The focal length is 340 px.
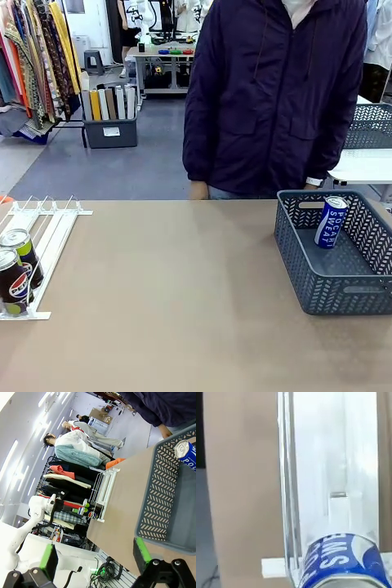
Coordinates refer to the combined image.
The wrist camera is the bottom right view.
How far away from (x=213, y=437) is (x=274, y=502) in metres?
0.077

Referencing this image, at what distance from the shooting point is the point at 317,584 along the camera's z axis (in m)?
0.147

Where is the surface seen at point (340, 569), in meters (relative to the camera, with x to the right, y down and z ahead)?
(0.021, 0.035, 0.151)

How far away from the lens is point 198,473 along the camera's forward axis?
1241 millimetres

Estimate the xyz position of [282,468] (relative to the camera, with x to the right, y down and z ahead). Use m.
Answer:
(-0.010, -0.018, 0.281)

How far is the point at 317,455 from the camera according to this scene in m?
0.276

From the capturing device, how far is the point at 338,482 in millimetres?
276

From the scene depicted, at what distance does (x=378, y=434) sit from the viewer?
0.891 feet

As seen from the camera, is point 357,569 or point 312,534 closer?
point 357,569

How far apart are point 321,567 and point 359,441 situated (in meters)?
0.140

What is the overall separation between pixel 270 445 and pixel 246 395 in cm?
4.7

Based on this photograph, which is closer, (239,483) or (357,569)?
(357,569)

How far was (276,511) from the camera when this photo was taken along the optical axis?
0.948 feet

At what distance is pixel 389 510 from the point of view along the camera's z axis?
0.906 ft

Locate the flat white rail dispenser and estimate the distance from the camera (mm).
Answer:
(329, 429), 274 mm

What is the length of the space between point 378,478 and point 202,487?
1.051 meters

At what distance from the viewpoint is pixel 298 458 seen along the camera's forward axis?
278 millimetres
